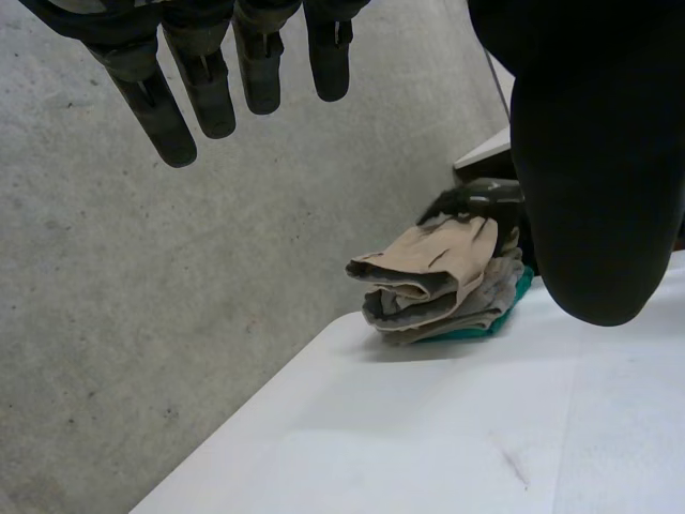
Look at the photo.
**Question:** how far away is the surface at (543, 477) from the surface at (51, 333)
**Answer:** 602 mm

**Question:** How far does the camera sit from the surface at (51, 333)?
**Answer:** 559 mm

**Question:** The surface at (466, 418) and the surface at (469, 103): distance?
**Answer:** 1924 mm

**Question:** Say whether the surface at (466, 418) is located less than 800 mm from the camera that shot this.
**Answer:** yes

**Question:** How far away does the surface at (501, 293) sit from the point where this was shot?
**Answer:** 567 mm

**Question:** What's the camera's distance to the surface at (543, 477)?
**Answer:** 346 mm

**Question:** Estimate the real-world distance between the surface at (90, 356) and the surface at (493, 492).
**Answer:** 542 mm

